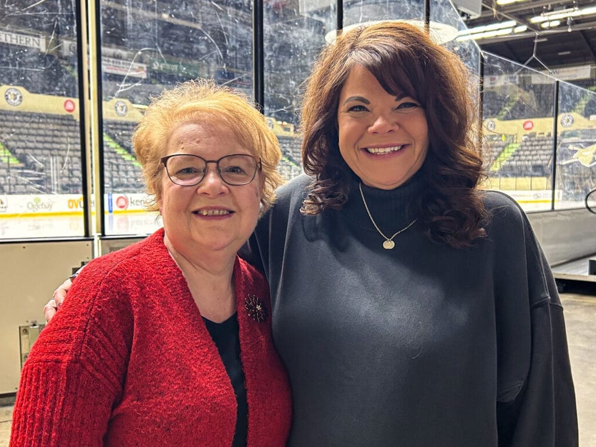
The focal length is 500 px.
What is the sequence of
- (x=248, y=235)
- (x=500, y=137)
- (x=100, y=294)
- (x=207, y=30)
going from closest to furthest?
1. (x=100, y=294)
2. (x=248, y=235)
3. (x=207, y=30)
4. (x=500, y=137)

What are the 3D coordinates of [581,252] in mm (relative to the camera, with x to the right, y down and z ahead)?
(5029, 522, 8825)

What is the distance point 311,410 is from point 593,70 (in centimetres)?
1534

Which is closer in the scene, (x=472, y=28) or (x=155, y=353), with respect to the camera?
(x=155, y=353)

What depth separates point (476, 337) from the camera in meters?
1.15

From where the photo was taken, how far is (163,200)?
3.91 ft

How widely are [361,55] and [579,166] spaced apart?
9.13m

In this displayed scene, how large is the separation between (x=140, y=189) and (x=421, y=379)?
2.93 m

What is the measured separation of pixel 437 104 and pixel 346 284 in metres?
0.51

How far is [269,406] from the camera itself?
1.19 metres

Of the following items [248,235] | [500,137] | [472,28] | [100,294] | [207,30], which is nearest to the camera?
[100,294]

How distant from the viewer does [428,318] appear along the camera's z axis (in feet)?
3.82

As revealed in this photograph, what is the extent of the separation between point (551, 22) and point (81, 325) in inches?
482

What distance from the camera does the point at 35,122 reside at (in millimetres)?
3317

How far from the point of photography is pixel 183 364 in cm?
106

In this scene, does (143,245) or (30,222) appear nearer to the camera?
(143,245)

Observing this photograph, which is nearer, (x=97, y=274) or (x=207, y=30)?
(x=97, y=274)

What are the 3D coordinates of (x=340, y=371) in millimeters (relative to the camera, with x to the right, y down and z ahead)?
(103, 355, 1194)

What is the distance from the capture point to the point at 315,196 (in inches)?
55.7

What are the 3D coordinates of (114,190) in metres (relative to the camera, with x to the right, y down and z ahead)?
(-1.32, -0.24, 3.58)

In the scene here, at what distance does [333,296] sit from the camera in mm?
1246

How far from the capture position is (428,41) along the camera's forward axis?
49.7 inches

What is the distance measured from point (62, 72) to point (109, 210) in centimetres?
98
